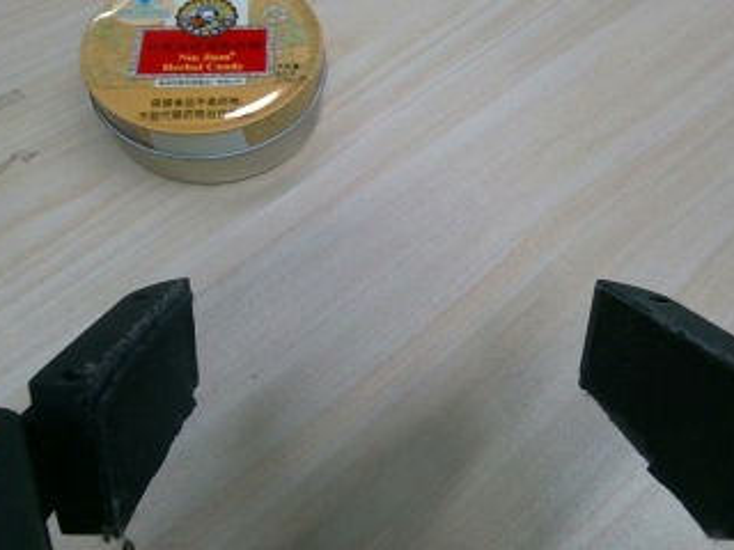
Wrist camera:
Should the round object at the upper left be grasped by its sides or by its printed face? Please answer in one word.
Sides
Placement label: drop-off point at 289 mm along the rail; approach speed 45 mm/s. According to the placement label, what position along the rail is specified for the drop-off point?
The drop-off point is specified at 289 mm along the rail.
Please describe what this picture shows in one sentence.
The picture shows a round gold tin of herbal candy with a red label on a pale wood-grain surface, with two black gripper fingers in the foreground.
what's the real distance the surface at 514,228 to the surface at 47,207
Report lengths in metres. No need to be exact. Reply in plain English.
Roughly 0.14 m in a straight line.
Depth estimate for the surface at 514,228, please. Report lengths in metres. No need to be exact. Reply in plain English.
Depth: 0.15 m.
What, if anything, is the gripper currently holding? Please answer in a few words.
It is holding nothing.
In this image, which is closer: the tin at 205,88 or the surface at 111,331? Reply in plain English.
Going with the surface at 111,331.
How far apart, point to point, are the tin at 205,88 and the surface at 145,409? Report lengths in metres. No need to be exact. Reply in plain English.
Best guess: 0.10 m.
